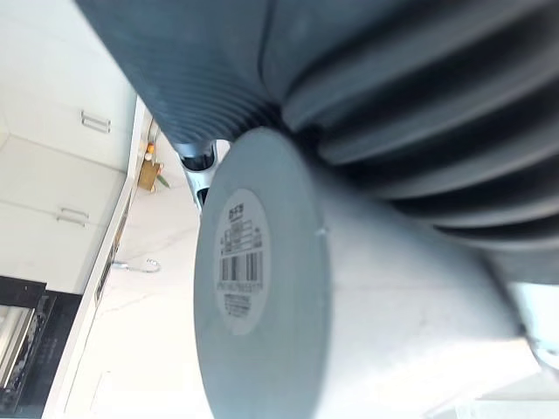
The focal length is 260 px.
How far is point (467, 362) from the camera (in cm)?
7.3
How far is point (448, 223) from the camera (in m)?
0.065
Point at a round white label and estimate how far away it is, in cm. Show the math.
Pixel: (241, 271)
Opposite edges: (242, 188), (242, 333)
Size in pixels = 333 − 188 = 145 px
Real size ≈ 4.6 cm
Distance = focal length × real size / size in pixels = 260 × 4.6 / 145 = 8.2 cm
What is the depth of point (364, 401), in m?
0.061
